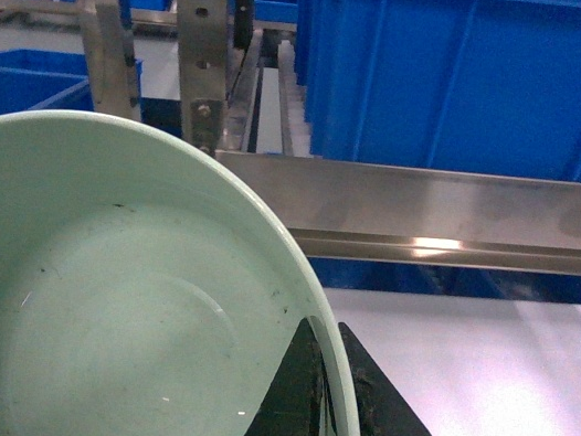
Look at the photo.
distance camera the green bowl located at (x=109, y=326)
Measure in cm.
11.7cm.
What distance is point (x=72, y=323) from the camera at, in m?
0.118m.
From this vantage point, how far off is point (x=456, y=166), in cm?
39.7cm.
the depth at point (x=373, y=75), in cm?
35.2cm.
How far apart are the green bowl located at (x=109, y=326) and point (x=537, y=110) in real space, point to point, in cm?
37.5cm.
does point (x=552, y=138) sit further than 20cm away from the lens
Yep.
